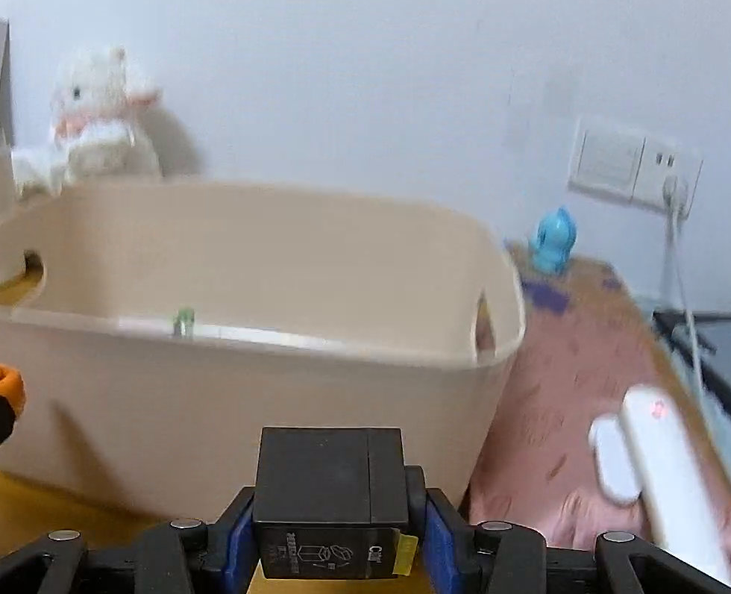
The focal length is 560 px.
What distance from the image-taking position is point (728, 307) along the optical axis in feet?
2.26

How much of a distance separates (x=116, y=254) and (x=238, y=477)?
0.24 metres

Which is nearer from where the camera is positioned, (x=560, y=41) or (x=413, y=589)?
(x=413, y=589)

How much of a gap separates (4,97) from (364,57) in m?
0.54

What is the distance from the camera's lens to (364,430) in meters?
0.14

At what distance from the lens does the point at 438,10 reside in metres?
0.59

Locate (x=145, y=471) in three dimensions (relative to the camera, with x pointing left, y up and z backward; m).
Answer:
(0.098, -0.076, -0.224)

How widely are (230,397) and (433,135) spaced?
0.53 metres

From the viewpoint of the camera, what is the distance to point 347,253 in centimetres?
38.2

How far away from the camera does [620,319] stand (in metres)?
0.53

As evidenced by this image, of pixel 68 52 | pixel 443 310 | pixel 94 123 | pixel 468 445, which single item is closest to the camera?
pixel 468 445

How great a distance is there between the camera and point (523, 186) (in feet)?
2.19

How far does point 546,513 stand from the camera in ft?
0.73

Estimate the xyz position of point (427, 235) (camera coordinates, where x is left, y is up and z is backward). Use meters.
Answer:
(-0.041, 0.041, -0.368)

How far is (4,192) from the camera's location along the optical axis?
44.9cm

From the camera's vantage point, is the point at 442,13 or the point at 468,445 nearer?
the point at 468,445

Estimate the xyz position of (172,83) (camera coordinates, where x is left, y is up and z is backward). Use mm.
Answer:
(245, 285, -660)

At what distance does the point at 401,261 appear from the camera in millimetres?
379

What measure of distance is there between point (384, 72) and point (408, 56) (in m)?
0.04

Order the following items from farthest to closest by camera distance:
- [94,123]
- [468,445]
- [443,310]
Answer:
[94,123], [443,310], [468,445]

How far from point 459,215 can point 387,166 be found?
34.5 cm

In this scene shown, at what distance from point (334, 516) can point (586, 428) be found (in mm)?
182
